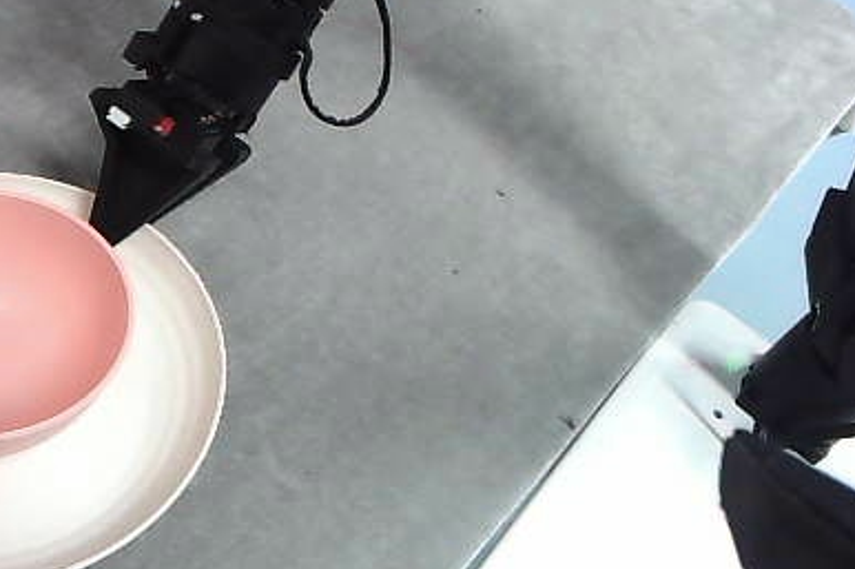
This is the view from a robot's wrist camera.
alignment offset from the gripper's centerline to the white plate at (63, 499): 124mm left and 188mm down
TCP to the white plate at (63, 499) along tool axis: 254mm
